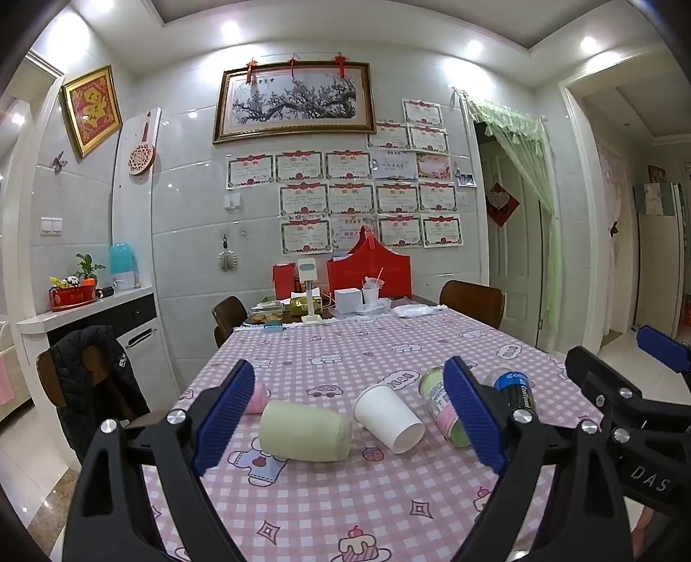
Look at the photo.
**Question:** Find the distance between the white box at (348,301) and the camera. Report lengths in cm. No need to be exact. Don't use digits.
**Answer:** One hundred ten centimetres

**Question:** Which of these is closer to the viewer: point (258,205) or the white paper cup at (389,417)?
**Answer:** The white paper cup at (389,417)

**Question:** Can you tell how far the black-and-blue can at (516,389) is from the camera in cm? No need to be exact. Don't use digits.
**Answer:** Thirty centimetres

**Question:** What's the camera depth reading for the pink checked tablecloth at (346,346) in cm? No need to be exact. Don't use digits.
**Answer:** Seventy-two centimetres

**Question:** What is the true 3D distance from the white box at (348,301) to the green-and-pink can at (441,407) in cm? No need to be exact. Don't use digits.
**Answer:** Eighty centimetres

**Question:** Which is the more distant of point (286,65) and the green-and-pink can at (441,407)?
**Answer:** Point (286,65)

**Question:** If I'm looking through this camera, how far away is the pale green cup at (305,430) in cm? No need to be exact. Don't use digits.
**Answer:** Twenty-eight centimetres

